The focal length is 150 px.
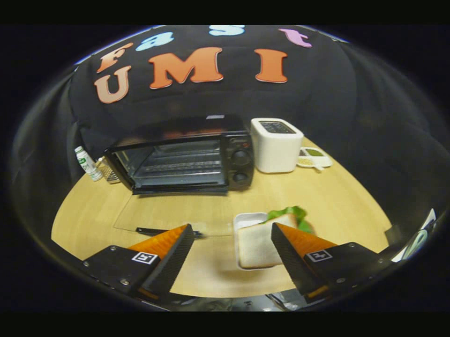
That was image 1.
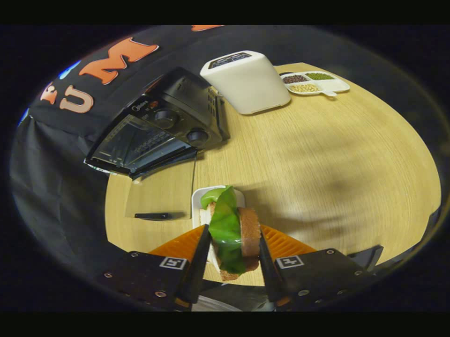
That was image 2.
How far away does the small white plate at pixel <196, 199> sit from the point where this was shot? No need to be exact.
Estimated at 24 centimeters.
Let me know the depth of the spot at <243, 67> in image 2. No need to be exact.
Close to 21 centimeters.
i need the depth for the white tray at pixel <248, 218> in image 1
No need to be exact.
30 centimeters, roughly.
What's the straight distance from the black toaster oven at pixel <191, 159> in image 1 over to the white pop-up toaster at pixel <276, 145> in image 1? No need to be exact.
That's roughly 28 centimeters.
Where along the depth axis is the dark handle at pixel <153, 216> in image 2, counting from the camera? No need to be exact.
32 centimeters or so.
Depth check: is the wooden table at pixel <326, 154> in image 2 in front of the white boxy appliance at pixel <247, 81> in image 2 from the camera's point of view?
Yes
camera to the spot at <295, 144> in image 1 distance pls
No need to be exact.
Depth: 41 centimeters.
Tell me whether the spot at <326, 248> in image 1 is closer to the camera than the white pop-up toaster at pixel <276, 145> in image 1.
Yes
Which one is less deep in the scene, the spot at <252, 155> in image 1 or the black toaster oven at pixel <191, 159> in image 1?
That's the spot at <252, 155> in image 1.
